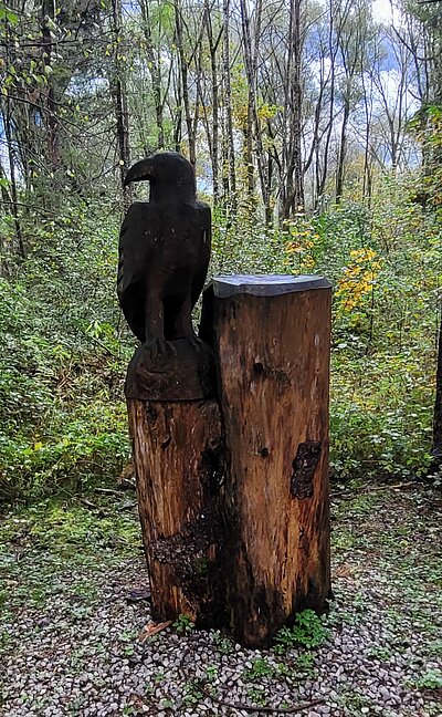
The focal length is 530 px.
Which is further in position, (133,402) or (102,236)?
(102,236)

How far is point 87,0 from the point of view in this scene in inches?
227

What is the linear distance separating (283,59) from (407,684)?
15.0 m

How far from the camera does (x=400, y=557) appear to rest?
2.37m

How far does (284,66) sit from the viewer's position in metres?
13.6

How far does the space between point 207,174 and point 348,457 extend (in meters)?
11.6

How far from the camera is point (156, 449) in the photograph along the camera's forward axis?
5.71 feet

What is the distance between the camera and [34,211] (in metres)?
5.72

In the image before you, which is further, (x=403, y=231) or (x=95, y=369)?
(x=403, y=231)

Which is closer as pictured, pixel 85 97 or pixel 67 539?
pixel 67 539

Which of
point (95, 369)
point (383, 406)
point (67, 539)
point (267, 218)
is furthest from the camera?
point (267, 218)

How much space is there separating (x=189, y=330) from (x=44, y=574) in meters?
1.33

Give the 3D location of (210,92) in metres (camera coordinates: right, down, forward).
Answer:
(-0.24, -6.00, 12.02)

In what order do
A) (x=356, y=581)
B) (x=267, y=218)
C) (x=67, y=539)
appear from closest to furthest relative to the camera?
1. (x=356, y=581)
2. (x=67, y=539)
3. (x=267, y=218)

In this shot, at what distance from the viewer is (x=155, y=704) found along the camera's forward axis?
152 centimetres

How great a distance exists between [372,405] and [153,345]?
241cm

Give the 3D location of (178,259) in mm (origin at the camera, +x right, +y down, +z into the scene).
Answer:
(-135, -314, 1691)

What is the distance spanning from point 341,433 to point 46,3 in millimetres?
5163

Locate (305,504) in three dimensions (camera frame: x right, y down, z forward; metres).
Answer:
(0.27, 0.47, 1.72)

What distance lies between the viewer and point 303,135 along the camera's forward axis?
15.5m

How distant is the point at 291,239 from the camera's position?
6.21m

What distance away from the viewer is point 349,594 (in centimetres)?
201

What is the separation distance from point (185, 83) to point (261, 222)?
480cm
